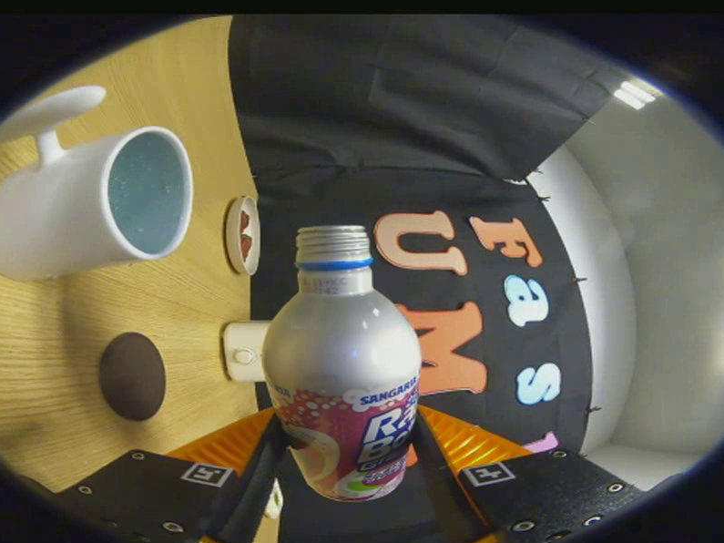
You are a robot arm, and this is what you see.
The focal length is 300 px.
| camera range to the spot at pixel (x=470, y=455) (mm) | 84 |
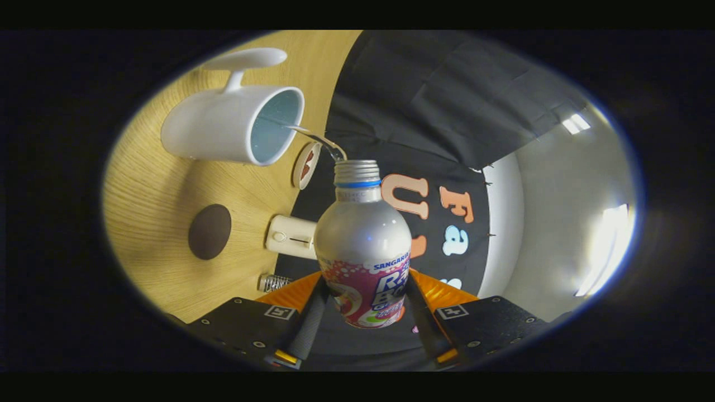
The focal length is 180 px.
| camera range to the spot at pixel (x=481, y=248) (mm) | 1061 |
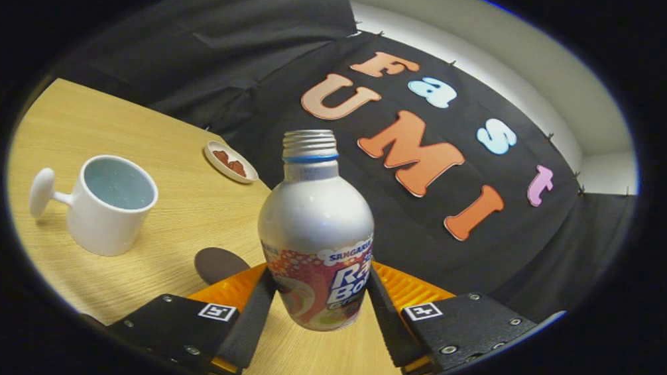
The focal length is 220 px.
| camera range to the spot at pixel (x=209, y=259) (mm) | 267 |
